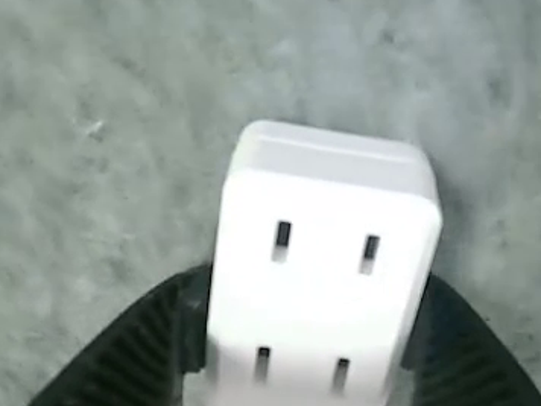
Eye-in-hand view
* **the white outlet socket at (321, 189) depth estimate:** 10 centimetres
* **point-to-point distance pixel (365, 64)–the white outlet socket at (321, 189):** 2 centimetres
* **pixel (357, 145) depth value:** 11 centimetres
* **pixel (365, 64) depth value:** 10 centimetres
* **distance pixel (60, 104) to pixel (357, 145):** 5 centimetres
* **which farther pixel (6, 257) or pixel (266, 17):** Pixel (6, 257)
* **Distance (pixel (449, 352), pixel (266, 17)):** 6 centimetres
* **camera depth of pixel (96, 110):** 11 centimetres
